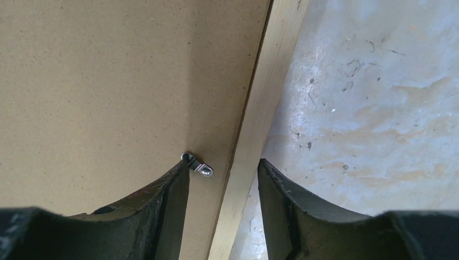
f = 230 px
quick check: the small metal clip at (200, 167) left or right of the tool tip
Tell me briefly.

Measured against the claw, the small metal clip at (200, 167) lies left.

